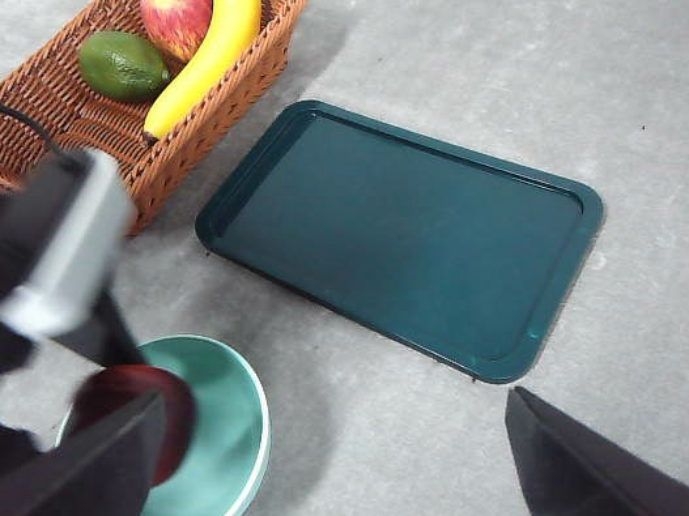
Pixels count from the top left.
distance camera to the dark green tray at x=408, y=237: 421mm
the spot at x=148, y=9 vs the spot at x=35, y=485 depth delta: 423mm
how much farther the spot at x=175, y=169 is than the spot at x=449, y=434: 109mm
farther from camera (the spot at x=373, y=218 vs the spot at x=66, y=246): The spot at x=373, y=218
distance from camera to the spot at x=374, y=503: 331mm
